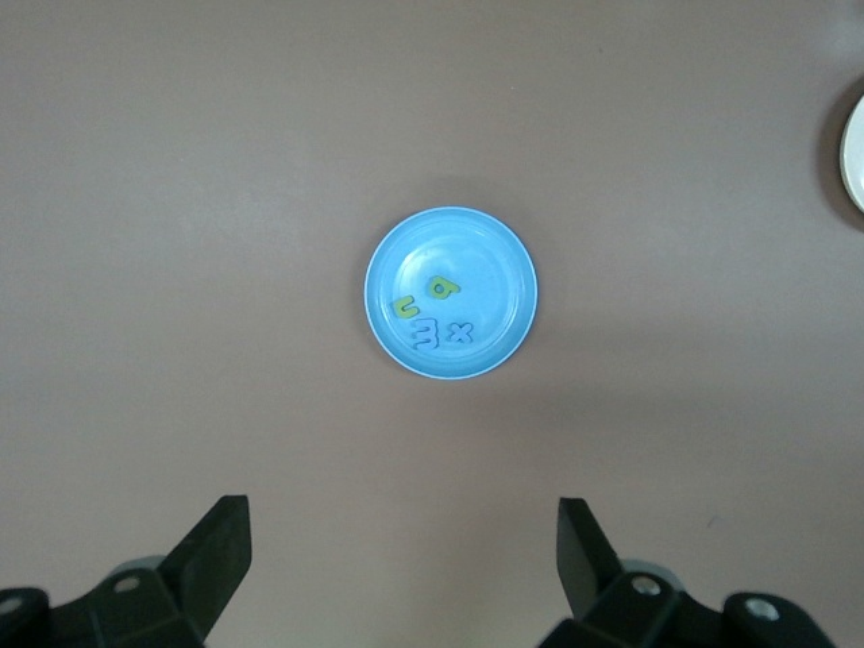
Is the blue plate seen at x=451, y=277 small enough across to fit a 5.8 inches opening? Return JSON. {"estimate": false}
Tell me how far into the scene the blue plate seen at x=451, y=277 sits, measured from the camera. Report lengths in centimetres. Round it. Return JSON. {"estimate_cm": 62}
